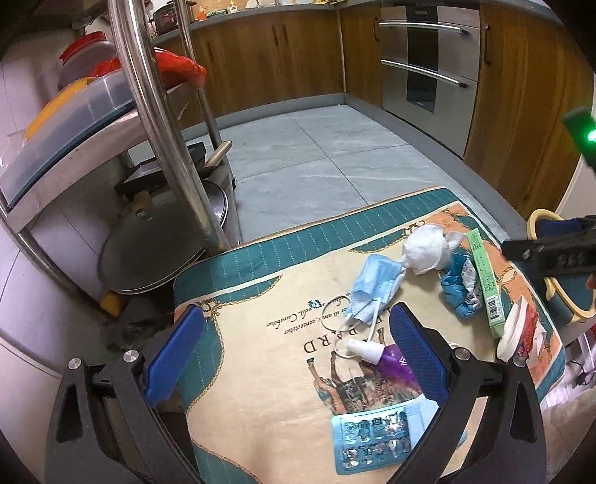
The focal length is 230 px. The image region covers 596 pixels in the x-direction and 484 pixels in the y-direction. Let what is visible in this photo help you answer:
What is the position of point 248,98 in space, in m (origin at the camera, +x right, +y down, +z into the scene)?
(-0.321, -0.943, 1.291)

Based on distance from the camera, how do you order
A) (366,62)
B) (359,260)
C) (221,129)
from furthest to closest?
(221,129)
(366,62)
(359,260)

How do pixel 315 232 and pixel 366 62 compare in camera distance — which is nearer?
pixel 315 232

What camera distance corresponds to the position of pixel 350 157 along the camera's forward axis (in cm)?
94.2

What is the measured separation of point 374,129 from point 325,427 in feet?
4.33

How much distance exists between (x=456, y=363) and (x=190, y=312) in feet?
0.36

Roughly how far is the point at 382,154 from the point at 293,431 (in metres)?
1.04

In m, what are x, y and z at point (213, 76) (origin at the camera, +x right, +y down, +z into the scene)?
(-0.526, -1.039, 1.108)

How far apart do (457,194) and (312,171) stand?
586 mm

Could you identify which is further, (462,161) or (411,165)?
(411,165)

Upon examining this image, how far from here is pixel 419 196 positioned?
0.37 meters

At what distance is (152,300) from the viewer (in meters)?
0.38

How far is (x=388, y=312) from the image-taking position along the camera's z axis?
25.4cm

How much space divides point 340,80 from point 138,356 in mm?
1782

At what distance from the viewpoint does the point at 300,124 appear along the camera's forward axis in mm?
1271

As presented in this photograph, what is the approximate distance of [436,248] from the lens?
0.791 feet

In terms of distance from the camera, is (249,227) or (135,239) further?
(249,227)

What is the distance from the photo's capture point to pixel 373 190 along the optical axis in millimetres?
777

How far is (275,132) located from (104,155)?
46.17 inches

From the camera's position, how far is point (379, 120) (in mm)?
1166

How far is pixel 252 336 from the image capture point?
252 millimetres

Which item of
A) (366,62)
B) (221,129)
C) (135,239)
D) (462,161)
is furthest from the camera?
(221,129)

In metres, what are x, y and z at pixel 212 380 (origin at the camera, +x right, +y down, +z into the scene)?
(-0.096, 0.158, 0.216)
